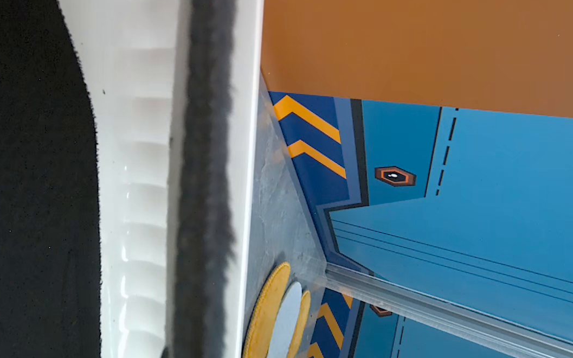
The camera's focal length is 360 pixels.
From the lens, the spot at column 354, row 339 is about 85.2 cm away.
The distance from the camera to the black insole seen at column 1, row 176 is 10.9 cm.
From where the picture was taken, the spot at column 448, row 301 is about 82.2 cm away.
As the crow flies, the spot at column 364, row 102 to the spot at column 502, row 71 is 10.6 cm.
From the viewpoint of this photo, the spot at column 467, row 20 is 27.8 cm away.
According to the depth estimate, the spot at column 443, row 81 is 33.2 cm from the camera.
